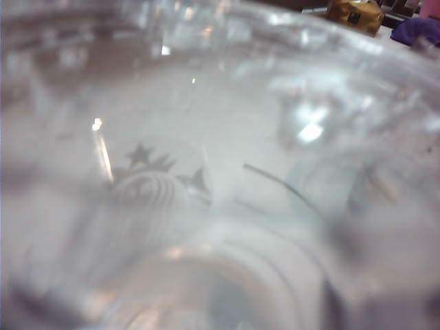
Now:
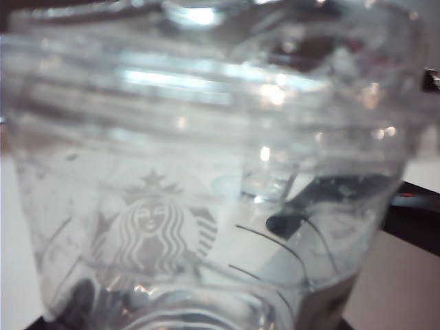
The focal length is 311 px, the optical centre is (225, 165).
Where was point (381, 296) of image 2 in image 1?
out of view
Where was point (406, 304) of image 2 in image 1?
out of view
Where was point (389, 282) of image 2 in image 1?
out of view
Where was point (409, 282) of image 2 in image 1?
out of view
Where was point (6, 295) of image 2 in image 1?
out of view
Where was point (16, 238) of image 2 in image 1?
out of view
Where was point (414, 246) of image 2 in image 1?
out of view
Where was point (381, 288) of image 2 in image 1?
out of view
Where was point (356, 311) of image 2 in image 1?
out of view
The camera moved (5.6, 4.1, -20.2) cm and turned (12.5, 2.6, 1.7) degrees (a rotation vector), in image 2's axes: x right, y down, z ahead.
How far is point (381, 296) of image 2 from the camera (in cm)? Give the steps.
Match in image 1: out of view, so can't triangulate
Depth ~ 25.3 cm
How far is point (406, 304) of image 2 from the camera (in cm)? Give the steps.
Match in image 1: out of view, so can't triangulate
Depth ~ 25.1 cm
